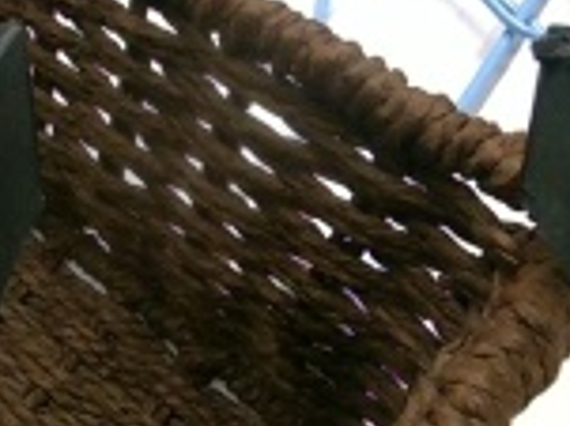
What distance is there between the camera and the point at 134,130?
0.17 m

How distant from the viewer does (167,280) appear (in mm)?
201

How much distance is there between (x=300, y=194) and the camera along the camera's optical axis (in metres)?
0.15

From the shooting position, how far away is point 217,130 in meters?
0.15

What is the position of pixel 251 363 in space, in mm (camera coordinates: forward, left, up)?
(199, 9, -36)

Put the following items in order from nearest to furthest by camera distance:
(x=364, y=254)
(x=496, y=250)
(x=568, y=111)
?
(x=568, y=111) → (x=496, y=250) → (x=364, y=254)

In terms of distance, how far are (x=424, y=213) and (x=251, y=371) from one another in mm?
87

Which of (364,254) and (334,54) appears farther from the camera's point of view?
(364,254)

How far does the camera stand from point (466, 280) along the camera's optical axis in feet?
0.43

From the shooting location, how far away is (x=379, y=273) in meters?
0.14

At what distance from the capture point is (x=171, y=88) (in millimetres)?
155

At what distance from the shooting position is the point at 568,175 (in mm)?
99

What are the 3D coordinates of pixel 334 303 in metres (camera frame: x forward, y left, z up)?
(0.157, -0.009, -0.017)

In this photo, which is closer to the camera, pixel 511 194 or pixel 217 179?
pixel 511 194

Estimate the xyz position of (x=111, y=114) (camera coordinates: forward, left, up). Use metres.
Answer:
(0.173, 0.037, 0.021)

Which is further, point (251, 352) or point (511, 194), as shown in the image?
point (251, 352)

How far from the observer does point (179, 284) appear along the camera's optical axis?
0.652 feet

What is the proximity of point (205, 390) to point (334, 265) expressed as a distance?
76 mm

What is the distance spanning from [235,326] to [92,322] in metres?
0.05

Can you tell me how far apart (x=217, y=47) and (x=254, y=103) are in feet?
0.04

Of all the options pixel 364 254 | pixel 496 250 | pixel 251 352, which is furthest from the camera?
pixel 251 352

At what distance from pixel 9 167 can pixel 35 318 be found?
0.417ft
